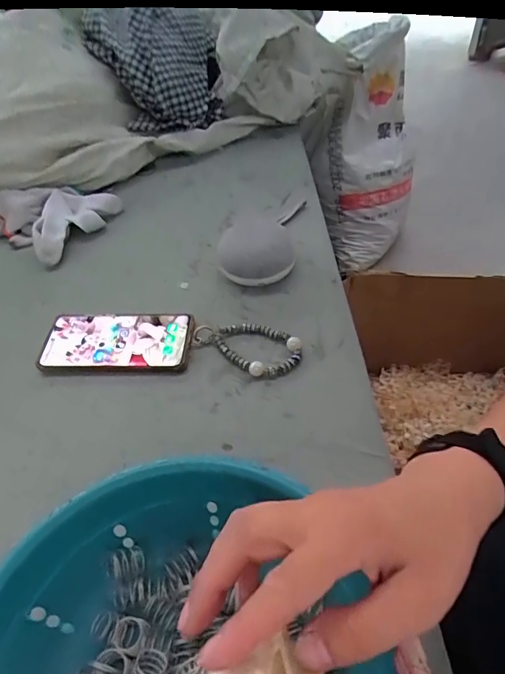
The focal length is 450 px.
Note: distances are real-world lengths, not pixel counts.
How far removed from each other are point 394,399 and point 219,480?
85.7 centimetres

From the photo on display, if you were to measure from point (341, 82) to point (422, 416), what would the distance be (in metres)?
0.762

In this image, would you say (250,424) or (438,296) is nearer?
(250,424)

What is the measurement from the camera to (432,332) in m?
1.092

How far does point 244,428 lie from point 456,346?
2.842ft

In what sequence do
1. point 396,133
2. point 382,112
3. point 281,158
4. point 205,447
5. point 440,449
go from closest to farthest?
point 440,449 < point 205,447 < point 281,158 < point 382,112 < point 396,133

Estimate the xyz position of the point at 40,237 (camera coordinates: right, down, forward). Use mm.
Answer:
(-293, -137, 620)

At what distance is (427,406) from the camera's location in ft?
3.343

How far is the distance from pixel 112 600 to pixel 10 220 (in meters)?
0.548

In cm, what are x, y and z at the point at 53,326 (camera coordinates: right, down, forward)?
(-23.3, -1.2, 52.6)

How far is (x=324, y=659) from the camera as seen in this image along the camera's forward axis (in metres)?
0.188

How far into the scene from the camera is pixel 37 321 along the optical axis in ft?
1.787

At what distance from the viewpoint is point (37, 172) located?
2.152 ft

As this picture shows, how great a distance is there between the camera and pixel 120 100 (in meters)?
0.770

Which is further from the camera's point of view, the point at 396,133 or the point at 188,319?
the point at 396,133

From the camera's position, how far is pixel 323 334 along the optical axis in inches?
19.66

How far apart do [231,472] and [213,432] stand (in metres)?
0.114

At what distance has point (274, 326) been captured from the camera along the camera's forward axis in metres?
0.509

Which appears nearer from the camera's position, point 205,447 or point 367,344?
point 205,447

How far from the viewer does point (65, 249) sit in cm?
63.3

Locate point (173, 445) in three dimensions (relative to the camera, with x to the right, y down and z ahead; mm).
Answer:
(-75, 103, 425)

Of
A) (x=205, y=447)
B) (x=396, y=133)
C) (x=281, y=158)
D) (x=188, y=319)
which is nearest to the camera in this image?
(x=205, y=447)

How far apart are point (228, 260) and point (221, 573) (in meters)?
0.408
